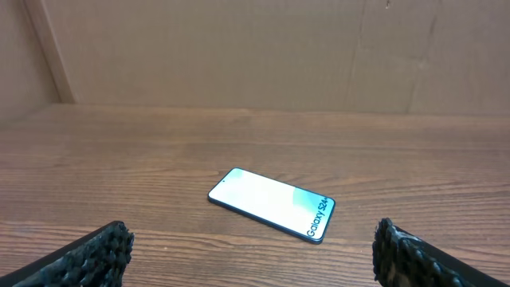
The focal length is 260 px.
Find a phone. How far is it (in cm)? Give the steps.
Pixel: (271, 202)
Opposite edges: (214, 185), (329, 222)
Size in the image = sqrt((329 - 214)^2 + (222 - 185)^2) = 121 px
Actual size: about 16.1 cm
Distance from the camera = focal length * actual size / size in the image = 260 * 16.1 / 121 = 34.6 cm
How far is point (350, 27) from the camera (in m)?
0.530
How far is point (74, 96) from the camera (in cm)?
65.4
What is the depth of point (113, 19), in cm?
55.6
